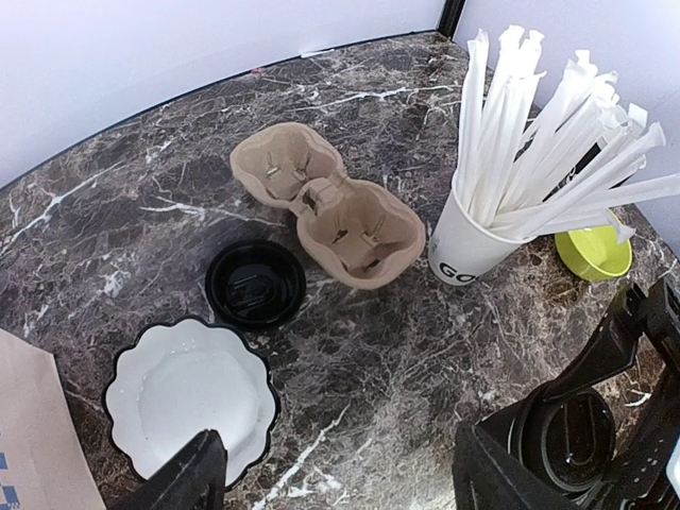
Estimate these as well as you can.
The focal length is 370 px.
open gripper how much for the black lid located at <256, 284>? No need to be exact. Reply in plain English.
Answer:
About 9 centimetres, judging by the image.
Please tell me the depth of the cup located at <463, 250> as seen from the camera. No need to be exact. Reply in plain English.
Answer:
Close to 29 centimetres.
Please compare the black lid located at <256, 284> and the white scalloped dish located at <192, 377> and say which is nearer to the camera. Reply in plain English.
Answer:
The white scalloped dish is in front.
